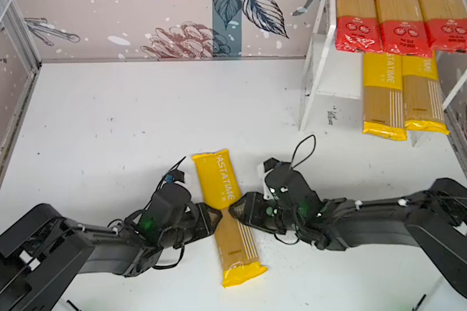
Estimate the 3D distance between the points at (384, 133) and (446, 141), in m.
0.323
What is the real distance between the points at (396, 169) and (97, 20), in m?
0.884
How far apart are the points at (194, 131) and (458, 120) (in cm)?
72.7
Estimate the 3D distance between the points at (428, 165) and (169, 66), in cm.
75.2
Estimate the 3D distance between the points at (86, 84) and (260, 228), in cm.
67.1
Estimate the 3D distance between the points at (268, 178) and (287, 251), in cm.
21.7
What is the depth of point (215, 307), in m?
0.813
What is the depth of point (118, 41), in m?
1.228
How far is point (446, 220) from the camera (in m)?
0.534
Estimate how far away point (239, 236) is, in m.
0.865
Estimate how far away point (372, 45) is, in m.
0.771
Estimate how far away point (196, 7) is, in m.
1.150
